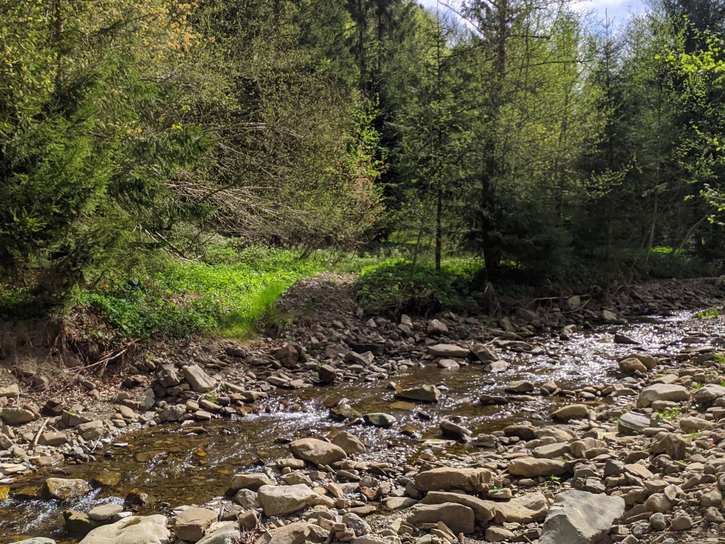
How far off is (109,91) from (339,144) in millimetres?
10603

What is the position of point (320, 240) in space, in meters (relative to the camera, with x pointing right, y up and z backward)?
(-1.29, 0.95, -18.26)

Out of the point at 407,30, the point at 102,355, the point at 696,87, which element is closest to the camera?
the point at 102,355

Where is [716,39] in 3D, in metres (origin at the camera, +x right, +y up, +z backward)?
(4.87, 3.22, -8.54)

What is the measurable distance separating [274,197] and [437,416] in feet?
27.2

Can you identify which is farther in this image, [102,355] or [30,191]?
[102,355]

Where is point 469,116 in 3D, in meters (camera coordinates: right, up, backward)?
(2.94, 4.31, -16.81)

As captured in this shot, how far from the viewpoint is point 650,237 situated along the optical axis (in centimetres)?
2197

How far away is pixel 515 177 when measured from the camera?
54.3 ft

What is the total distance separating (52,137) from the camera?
8041 millimetres

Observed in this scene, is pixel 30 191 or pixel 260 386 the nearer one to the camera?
pixel 30 191

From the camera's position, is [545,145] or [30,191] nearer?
[30,191]

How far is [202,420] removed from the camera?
891 centimetres

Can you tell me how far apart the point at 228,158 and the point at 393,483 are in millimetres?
11253

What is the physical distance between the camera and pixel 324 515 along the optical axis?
567cm

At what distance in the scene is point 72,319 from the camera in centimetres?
973

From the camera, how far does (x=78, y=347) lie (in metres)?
9.57

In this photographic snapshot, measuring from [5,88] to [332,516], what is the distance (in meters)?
6.88

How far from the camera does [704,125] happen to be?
2153 centimetres

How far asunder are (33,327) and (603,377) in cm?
961

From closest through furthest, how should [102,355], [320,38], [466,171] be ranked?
[102,355], [466,171], [320,38]

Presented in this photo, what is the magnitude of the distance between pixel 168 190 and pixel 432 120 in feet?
29.5

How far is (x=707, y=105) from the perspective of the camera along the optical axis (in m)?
21.1
